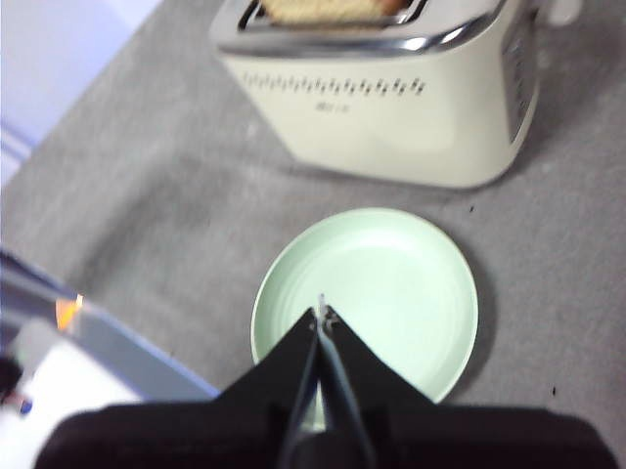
Question: The plate at column 391, row 283 - right of the hand or not? Yes or no?
Answer: yes

Question: Forward gap along the gripper's axis between gripper tips and the plate at column 391, row 283? [cm]
Answer: Approximately 24.0 cm.

